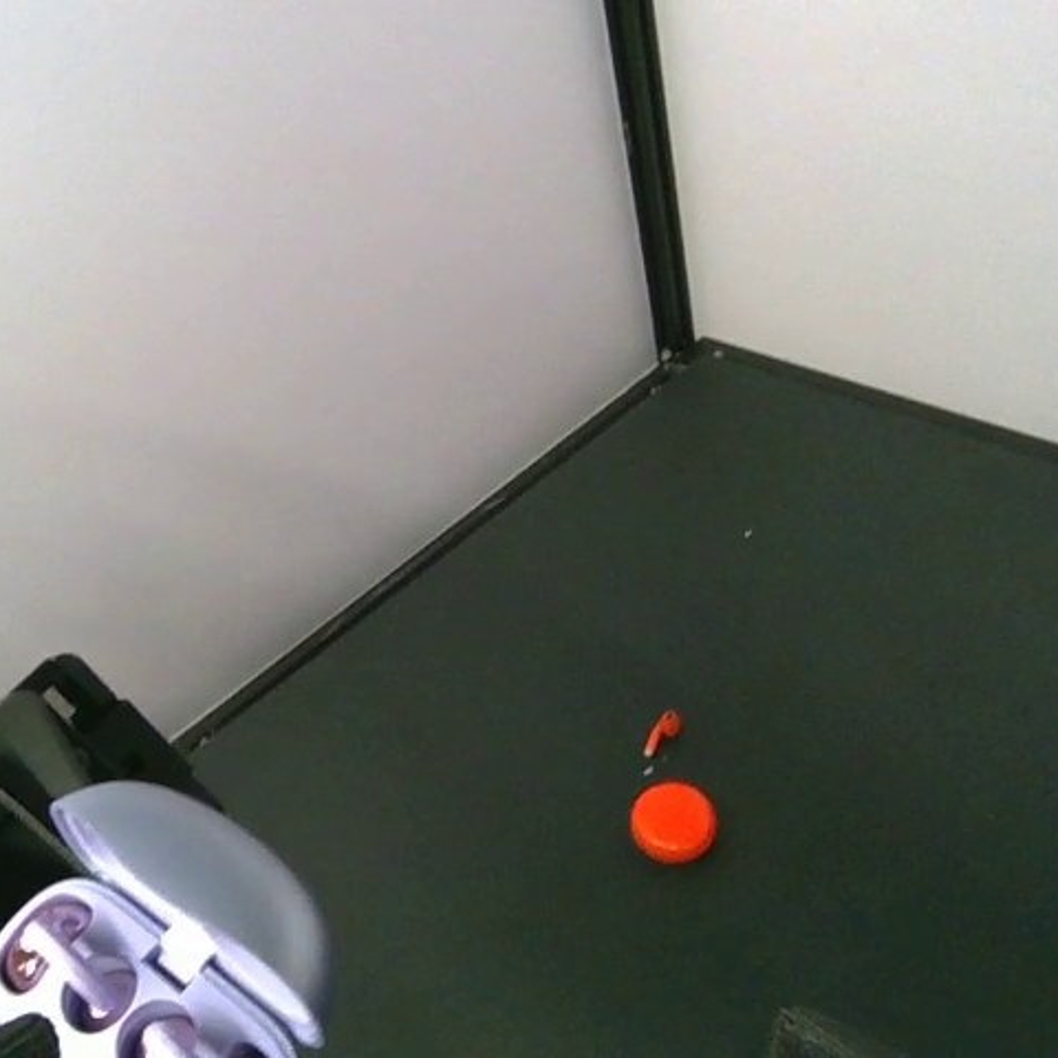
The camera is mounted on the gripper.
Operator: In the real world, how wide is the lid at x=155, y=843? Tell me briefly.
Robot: Looks like 1.6 cm.
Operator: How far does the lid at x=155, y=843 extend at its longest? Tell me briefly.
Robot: That's around 5.1 cm.
